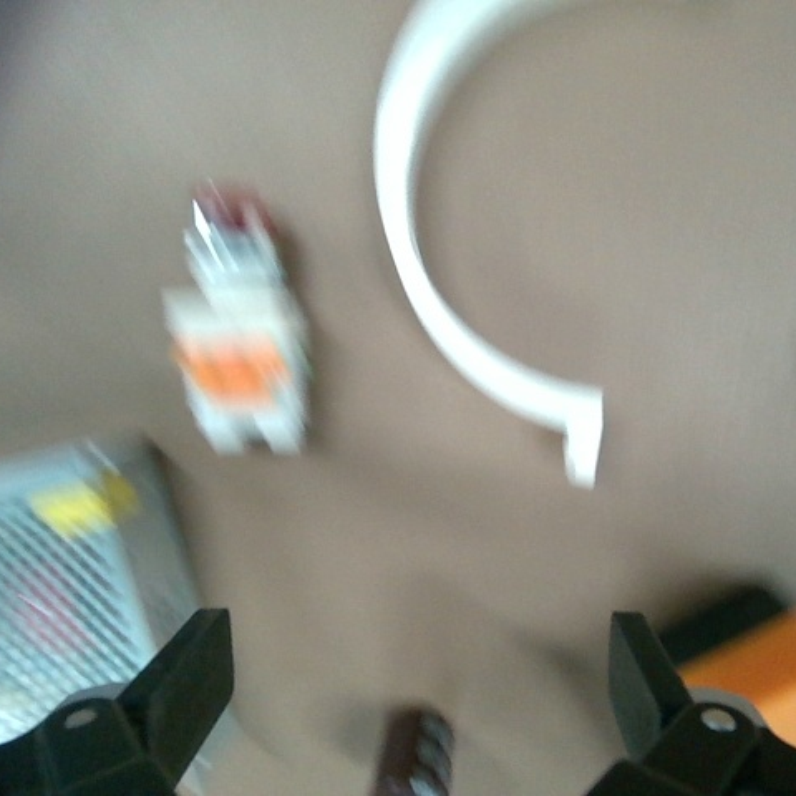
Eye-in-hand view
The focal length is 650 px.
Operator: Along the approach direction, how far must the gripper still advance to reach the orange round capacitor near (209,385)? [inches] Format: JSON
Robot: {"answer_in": null}
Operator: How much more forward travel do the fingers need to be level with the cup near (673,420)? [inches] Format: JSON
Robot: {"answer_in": null}
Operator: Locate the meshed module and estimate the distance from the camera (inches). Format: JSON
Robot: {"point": [42, 581], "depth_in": 8.5}
